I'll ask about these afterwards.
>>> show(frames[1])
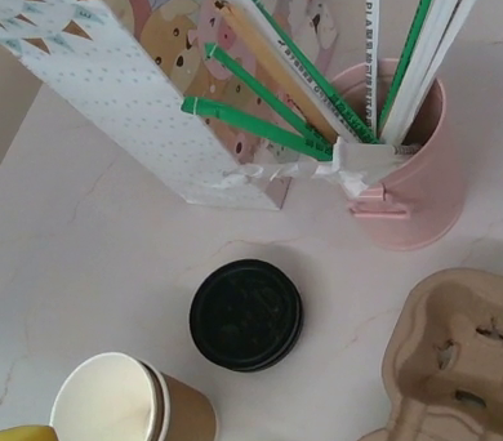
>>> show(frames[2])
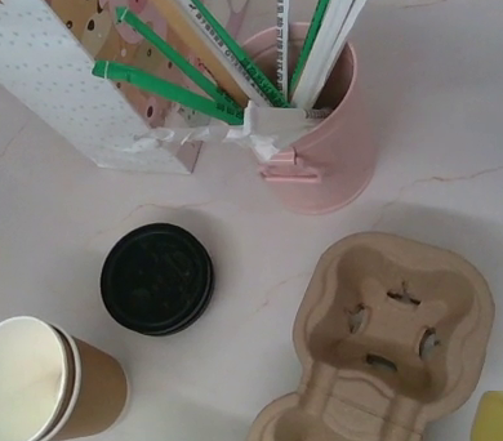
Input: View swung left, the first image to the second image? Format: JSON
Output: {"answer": "no"}
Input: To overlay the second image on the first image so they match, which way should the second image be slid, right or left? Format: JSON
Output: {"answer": "right"}
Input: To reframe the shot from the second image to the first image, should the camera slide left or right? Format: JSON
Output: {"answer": "left"}
